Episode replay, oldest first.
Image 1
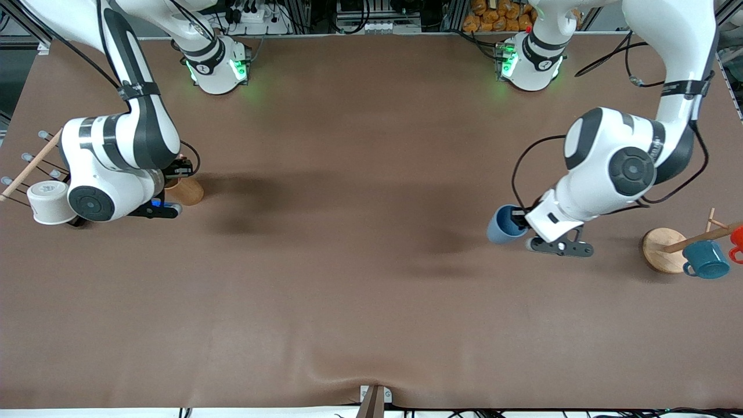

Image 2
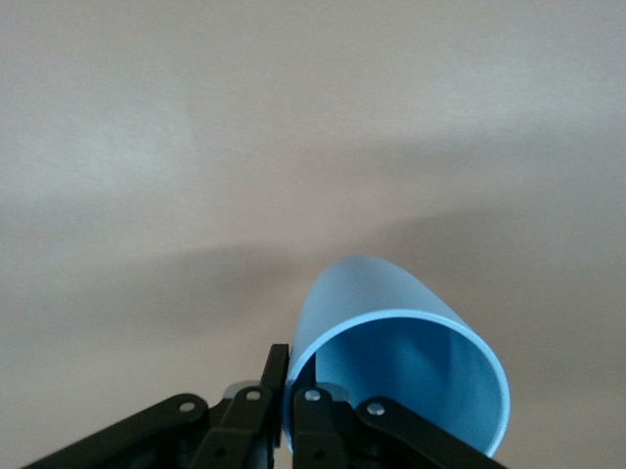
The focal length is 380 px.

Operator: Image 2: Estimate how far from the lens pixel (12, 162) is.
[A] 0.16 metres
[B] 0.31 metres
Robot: [B] 0.31 metres
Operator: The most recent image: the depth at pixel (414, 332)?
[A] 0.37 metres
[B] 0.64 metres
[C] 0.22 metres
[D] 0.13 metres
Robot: [C] 0.22 metres
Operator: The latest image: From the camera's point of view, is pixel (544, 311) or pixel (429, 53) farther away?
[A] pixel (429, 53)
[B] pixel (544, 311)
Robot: [B] pixel (544, 311)
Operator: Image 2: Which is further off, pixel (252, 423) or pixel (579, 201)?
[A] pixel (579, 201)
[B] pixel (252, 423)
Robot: [A] pixel (579, 201)
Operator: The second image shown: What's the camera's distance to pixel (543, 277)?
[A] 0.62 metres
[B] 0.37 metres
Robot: [B] 0.37 metres
